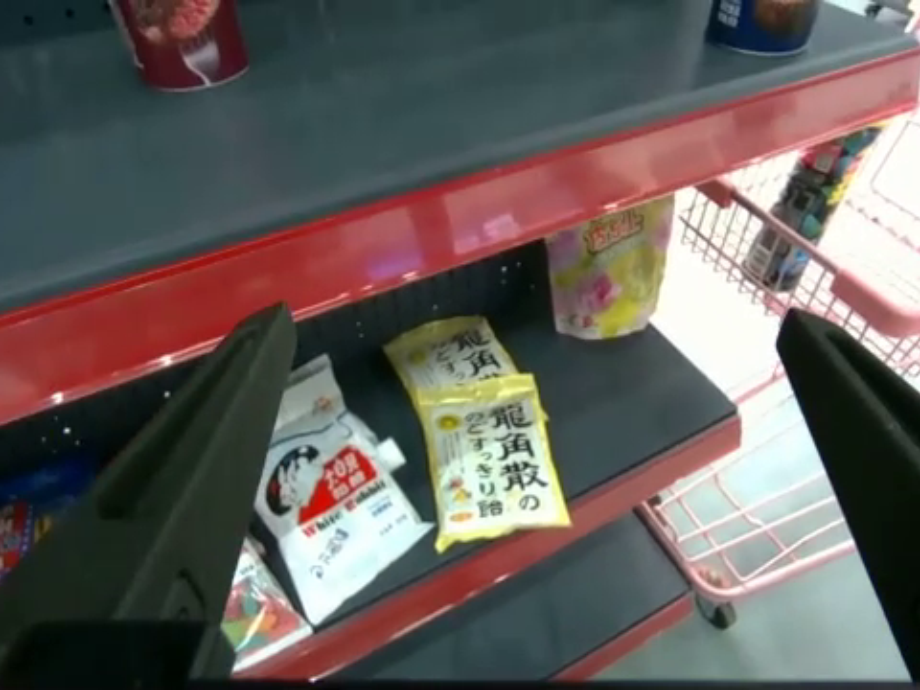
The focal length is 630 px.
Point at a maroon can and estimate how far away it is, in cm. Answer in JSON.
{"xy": [181, 31], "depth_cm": 34.3}
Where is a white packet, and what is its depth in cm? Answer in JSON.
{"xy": [334, 508], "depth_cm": 58.8}
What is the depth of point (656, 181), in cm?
34.0
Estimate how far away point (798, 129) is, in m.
0.38
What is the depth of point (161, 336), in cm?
25.9
